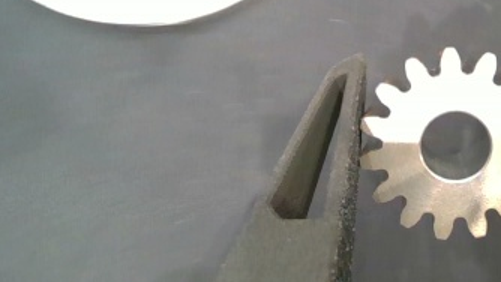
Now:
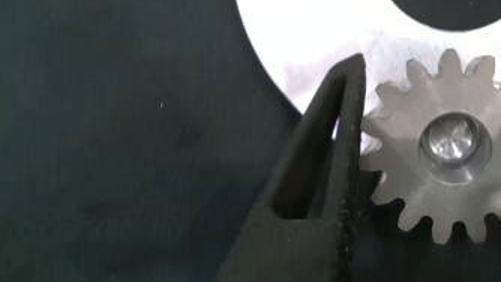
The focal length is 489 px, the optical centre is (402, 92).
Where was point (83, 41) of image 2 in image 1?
out of view
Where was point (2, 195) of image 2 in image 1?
out of view
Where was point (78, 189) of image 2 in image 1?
out of view
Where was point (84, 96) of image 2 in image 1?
out of view
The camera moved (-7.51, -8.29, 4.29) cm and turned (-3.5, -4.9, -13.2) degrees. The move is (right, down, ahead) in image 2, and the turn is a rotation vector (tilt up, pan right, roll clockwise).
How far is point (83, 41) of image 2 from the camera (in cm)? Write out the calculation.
Same point in image 1: out of view, so can't triangulate
Estimated depth ≈ 15.6 cm
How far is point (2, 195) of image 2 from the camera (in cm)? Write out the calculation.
Same point in image 1: out of view, so can't triangulate
Estimated depth ≈ 16.0 cm
